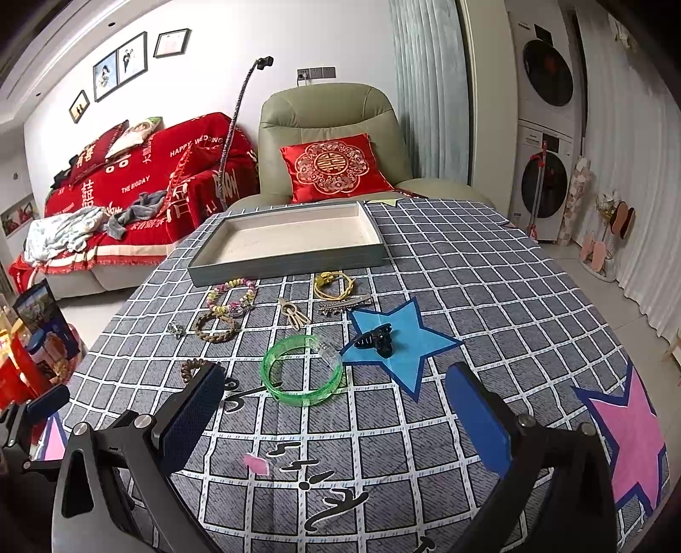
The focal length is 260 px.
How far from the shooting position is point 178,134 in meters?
1.290

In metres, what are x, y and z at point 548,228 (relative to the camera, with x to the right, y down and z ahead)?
(1.614, -0.467, 1.429)

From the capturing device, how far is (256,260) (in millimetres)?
350

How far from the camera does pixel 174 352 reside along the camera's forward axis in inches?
10.29

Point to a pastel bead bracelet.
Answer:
[232,293]

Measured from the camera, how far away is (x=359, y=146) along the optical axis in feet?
3.503

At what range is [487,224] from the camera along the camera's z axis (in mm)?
481

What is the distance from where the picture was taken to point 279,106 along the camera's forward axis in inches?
43.21

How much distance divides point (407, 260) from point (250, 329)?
0.244 meters

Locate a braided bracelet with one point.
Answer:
(214, 327)

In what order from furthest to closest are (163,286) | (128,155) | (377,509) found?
(128,155), (163,286), (377,509)

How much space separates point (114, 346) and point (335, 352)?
1.044ft

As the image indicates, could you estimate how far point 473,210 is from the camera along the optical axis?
551mm

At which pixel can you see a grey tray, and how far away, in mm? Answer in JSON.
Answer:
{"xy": [289, 265], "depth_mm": 360}

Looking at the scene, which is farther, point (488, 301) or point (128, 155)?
point (128, 155)

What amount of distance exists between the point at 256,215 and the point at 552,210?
1.955 meters

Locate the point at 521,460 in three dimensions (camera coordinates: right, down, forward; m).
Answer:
(0.051, 0.046, 0.046)

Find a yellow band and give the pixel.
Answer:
[334, 282]

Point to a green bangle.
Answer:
(302, 370)

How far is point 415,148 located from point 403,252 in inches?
48.22

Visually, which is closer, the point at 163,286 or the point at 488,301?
the point at 488,301

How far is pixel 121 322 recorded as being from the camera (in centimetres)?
31.4

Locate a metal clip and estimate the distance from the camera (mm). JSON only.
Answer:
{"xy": [344, 304], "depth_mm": 302}
